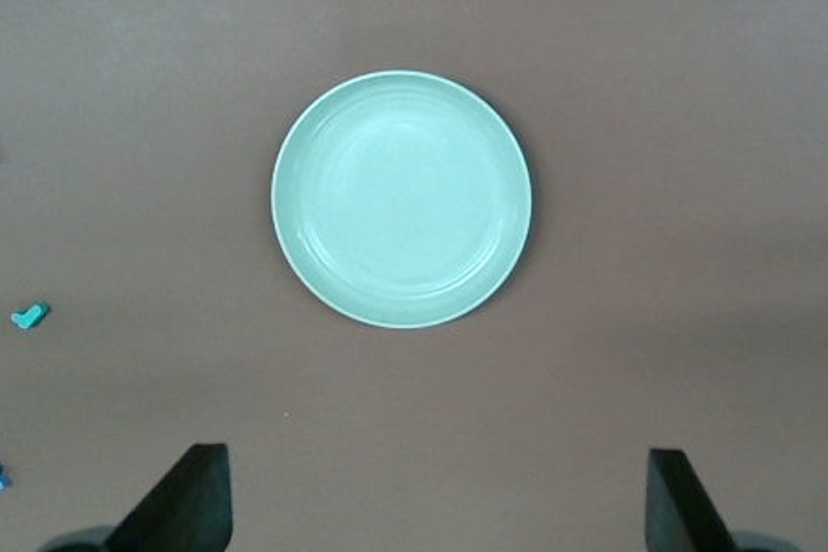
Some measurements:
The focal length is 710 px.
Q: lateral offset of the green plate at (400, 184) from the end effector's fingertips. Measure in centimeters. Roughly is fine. 6 centimeters left
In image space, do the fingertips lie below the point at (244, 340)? yes
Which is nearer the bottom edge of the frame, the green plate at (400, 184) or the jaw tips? the jaw tips
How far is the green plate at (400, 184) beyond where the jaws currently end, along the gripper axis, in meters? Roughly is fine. 0.40 meters
